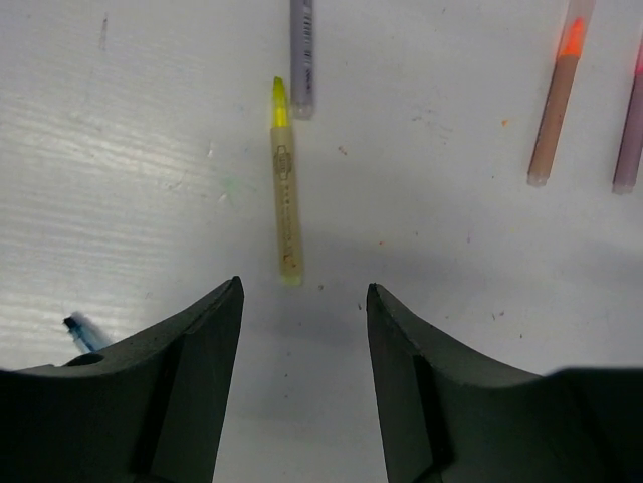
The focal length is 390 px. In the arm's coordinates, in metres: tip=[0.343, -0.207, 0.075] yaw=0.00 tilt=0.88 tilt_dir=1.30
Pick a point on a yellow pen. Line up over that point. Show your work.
Yellow pen: at (286, 205)
Where the gripper would land: (272, 272)
Offset right in the image ≈ 0.005 m
Offset up in the image ≈ 0.035 m
Image right, in the arm's axes = (cos(yaw), sin(yaw)) = (cos(0.00), sin(0.00)) = (1.000, 0.000)
Image up, in the arm's axes = (-sin(yaw), cos(yaw)) = (0.000, 1.000)
Move = offset right × image right + offset up × image up = 0.005 × (1.000, 0.000) + 0.035 × (0.000, 1.000) = (0.005, 0.035) m
Target = tip + move = (0.343, -0.207) + (0.005, 0.035) = (0.348, -0.172) m
Distance to move = √(0.005² + 0.035²) = 0.035 m
Lined up already (within 0.02 m)? 0.035 ≥ 0.02, so no
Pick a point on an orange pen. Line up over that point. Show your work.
Orange pen: at (579, 14)
Where the gripper would land: (272, 272)
Offset right in the image ≈ 0.191 m
Offset up in the image ≈ 0.162 m
Image right, in the arm's axes = (cos(yaw), sin(yaw)) = (cos(0.00), sin(0.00)) = (1.000, 0.000)
Image up, in the arm's axes = (-sin(yaw), cos(yaw)) = (0.000, 1.000)
Move = offset right × image right + offset up × image up = 0.191 × (1.000, 0.000) + 0.162 × (0.000, 1.000) = (0.191, 0.162) m
Target = tip + move = (0.343, -0.207) + (0.191, 0.162) = (0.534, -0.045) m
Distance to move = √(0.191² + 0.162²) = 0.250 m
Lined up already (within 0.02 m)? 0.250 ≥ 0.02, so no
